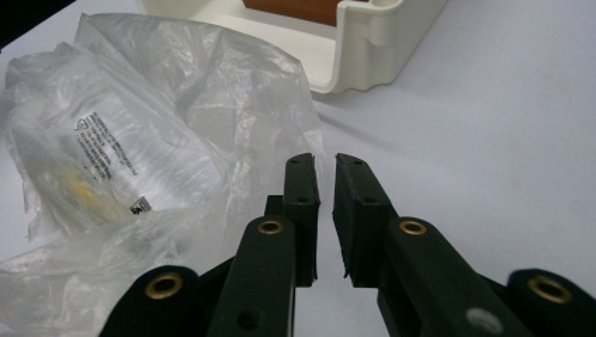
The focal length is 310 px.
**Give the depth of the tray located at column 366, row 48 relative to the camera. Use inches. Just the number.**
8.2

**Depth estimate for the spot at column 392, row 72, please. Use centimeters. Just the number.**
23.6

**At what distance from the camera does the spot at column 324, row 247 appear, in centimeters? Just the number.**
18.7

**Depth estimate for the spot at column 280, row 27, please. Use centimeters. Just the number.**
32.4

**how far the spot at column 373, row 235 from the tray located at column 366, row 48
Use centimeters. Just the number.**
16.5

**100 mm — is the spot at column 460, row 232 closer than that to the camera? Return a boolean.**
False

